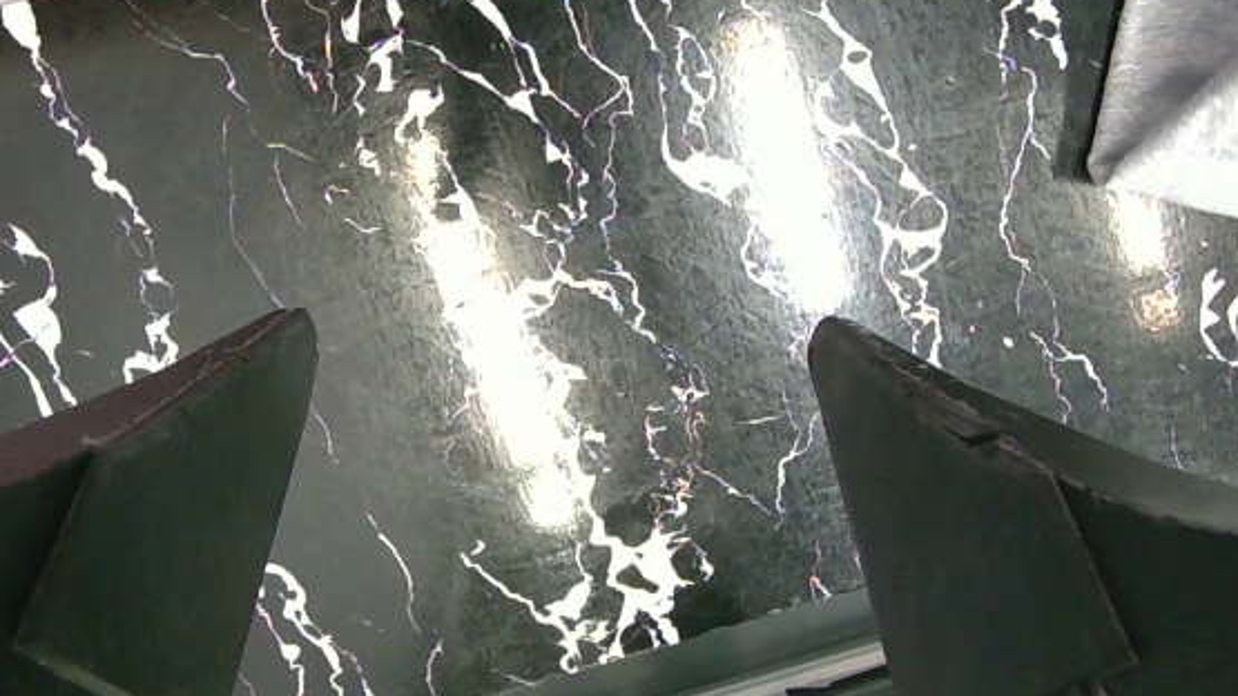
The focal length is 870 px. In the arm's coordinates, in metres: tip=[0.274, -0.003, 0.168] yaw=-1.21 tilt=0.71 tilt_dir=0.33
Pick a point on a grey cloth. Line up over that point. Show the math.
Grey cloth: pixel (1192, 105)
Going straight down, the gripper lands at: (555, 209)
Gap right in the picture ≈ 0.225 m
Gap up in the picture ≈ 0.040 m
Picture right, in the arm's axes = (cos(yaw), sin(yaw)) = (cos(-1.21), sin(-1.21)) = (0.353, -0.936)
Picture up, in the arm's axes = (-sin(yaw), cos(yaw)) = (0.936, 0.353)
Move = gap right · picture right + gap up · picture up = 0.225 · (0.353, -0.936) + 0.040 · (0.936, 0.353) = (0.117, -0.196) m
Target = tip + move = (0.274, -0.003) + (0.117, -0.196) = (0.391, -0.199) m
Length of the move = √(0.117² + (-0.196)²) = 0.228 m
Lined up before moving (within 0.02 m)? 0.228 ≥ 0.02, so no
